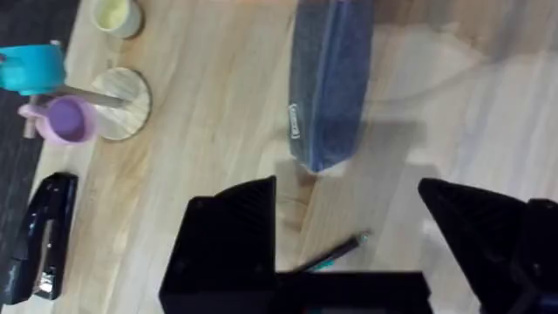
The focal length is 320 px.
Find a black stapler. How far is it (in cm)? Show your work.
Position in the image: (39, 231)
Edge pixels: (32, 294), (51, 175)
Span in the image = √((51 - 32)² + (294 - 175)²) = 121 px
Actual span ≈ 17.0 cm
Distance = focal length · actual span / span in the image = 320 · 17.0 / 121 = 45.0 cm
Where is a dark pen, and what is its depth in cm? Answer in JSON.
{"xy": [336, 253], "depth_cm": 37.8}
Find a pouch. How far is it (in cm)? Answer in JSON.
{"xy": [330, 83], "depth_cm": 29.9}
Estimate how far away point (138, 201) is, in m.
0.44
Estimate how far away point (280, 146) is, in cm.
40.0
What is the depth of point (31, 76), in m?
0.28
